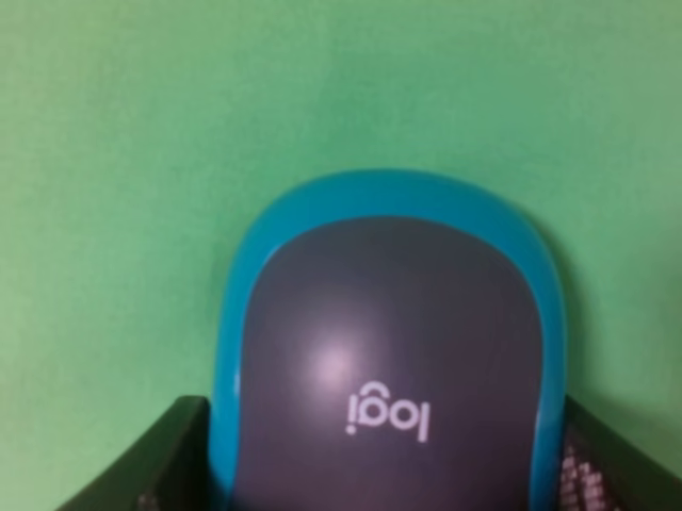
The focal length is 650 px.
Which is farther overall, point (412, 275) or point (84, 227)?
point (84, 227)

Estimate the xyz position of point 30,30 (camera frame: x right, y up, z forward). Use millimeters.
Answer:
(-60, 44, 126)

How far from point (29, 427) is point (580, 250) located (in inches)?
4.68

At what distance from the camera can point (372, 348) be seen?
3.68 inches

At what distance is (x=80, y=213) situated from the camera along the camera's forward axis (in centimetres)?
13.1

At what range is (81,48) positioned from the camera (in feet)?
0.42

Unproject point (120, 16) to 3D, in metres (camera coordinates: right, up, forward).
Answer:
(-0.043, 0.046, 0.126)

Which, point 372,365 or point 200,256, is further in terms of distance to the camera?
point 200,256

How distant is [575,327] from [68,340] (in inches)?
4.08

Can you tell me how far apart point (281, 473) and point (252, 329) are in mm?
21

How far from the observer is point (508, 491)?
0.312ft

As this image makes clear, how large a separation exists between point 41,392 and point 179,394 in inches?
1.13

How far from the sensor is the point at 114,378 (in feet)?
0.44

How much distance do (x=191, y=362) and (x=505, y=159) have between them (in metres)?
0.08

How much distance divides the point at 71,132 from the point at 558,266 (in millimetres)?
100

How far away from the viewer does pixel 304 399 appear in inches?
3.70

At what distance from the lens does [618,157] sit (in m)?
0.13

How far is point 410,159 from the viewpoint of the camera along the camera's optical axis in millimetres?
129

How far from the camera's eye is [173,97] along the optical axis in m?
0.13

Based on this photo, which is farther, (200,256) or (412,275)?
(200,256)

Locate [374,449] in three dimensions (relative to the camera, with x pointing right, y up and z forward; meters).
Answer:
(0.004, -0.027, 0.093)
